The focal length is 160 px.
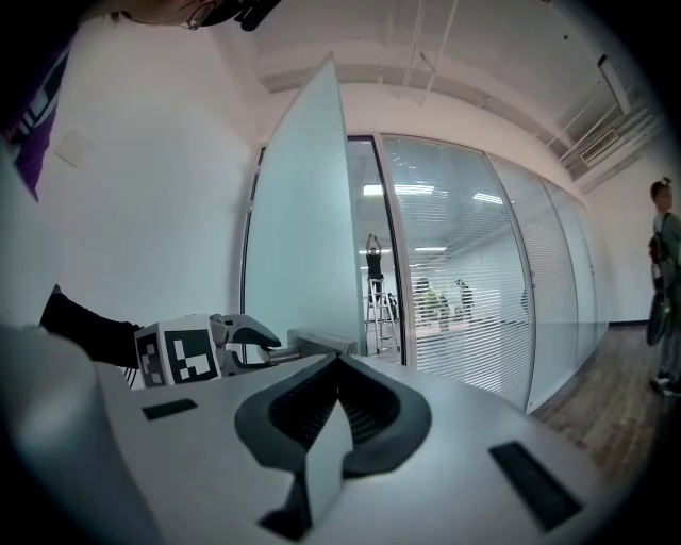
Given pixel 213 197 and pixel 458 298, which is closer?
pixel 213 197

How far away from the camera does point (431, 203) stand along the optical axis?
906mm

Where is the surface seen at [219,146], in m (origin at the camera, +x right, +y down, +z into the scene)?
(-0.694, -0.735, 0.645)

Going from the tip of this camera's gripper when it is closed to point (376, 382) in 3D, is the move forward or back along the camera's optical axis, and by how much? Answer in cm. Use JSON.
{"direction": "back", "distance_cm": 3.5}

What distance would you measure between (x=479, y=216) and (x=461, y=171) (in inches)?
15.91

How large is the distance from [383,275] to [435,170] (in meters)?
0.902

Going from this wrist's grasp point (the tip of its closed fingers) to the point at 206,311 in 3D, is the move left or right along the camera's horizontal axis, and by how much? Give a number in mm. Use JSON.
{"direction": "left", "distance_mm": 616}

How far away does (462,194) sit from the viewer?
0.918 m

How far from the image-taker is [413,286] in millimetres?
815

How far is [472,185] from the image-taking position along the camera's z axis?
93.3 centimetres

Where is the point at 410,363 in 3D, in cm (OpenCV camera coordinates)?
(36.4, 46.7, 73.4)

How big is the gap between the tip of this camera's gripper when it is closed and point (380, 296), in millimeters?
756

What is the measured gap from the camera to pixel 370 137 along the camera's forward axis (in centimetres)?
102.2

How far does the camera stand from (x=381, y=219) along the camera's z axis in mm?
901

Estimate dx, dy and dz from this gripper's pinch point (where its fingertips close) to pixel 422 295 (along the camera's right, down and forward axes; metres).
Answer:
(0.455, 0.063, 0.703)

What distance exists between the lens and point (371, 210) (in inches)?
35.94

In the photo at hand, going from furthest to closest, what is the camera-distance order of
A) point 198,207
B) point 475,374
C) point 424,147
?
point 424,147
point 475,374
point 198,207

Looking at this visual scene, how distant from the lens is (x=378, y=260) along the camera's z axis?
0.861 metres

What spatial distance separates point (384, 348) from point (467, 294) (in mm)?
589

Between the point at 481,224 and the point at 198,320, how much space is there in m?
1.407

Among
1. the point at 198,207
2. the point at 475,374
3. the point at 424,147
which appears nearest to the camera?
the point at 198,207

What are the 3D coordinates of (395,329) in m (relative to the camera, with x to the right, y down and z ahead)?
(0.288, 0.291, 0.791)

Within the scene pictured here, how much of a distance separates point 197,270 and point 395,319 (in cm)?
99.5

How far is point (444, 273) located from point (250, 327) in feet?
3.144

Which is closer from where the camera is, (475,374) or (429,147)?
(475,374)

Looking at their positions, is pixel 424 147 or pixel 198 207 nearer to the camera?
pixel 198 207

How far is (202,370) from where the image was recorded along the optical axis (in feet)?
0.349
